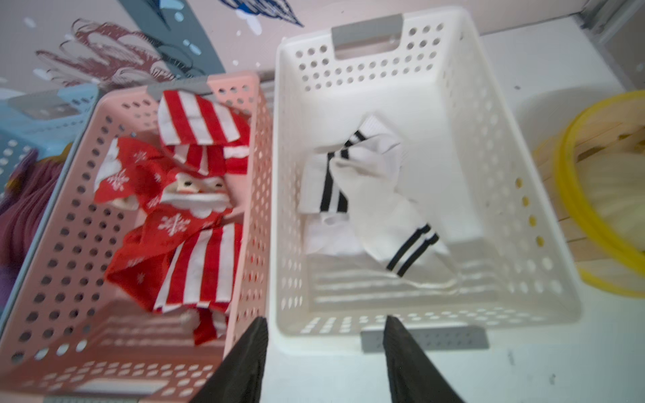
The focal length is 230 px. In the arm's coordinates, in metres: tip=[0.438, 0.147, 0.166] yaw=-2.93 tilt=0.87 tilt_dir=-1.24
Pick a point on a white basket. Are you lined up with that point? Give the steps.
White basket: pixel (426, 84)
Going straight down, the gripper lands at: (343, 313)
Error right in the image ~ 0.119 m
Error up in the image ~ 0.265 m
Image right, in the arm's axes = (cos(yaw), sin(yaw)) = (cos(-2.93), sin(-2.93)) = (-0.978, -0.210)
Image up, in the arm's axes = (-sin(yaw), cos(yaw)) = (0.210, -0.978)
Move = error right * image right + error up * image up = 0.119 * (-0.978, -0.210) + 0.265 * (0.210, -0.978) = (-0.061, -0.284) m
Target = tip + move = (0.438, 0.147) + (-0.061, -0.284) = (0.377, -0.137) m
Distance to move = sqrt((-0.061)**2 + (-0.284)**2) = 0.290 m
Lined up (within 0.02 m)? 0.290 >= 0.02, so no
